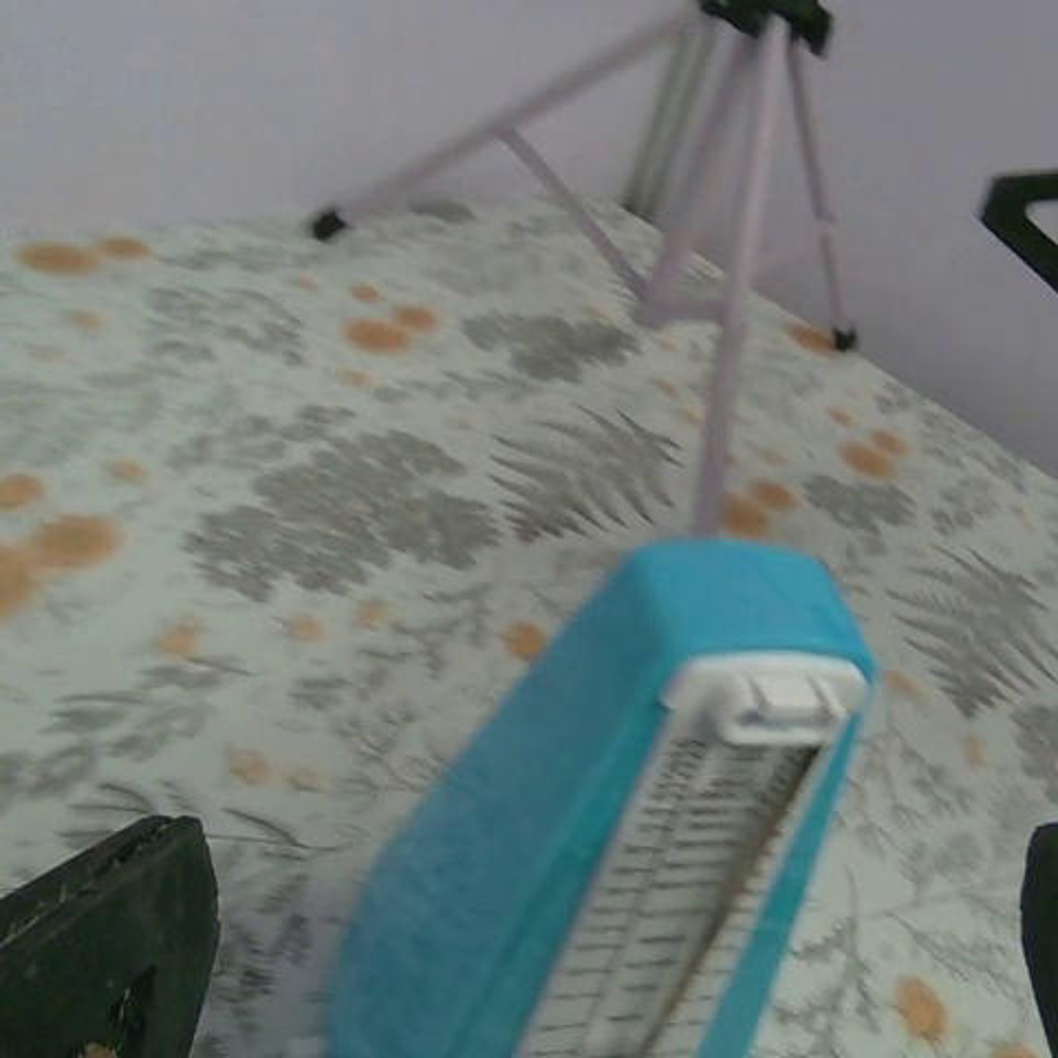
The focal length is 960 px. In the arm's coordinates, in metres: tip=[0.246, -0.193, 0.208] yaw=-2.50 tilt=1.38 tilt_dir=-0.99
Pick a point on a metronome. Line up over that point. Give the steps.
Metronome: pixel (616, 814)
Where the gripper would land: below the image
Gap right in the image ≈ 0.012 m
Gap up in the image ≈ 0.039 m
Image right, in the arm's axes = (cos(yaw), sin(yaw)) = (cos(-2.50), sin(-2.50)) = (-0.801, -0.598)
Image up, in the arm's axes = (-sin(yaw), cos(yaw)) = (0.598, -0.801)
Move = gap right * image right + gap up * image up = 0.012 * (-0.801, -0.598) + 0.039 * (0.598, -0.801) = (0.014, -0.038) m
Goal = tip + move = (0.246, -0.193) + (0.014, -0.038) = (0.260, -0.231) m
Length of the move = sqrt(0.014^2 + (-0.038)^2) = 0.040 m
Already lined up (within 0.02 m)? 0.040 >= 0.02, so no
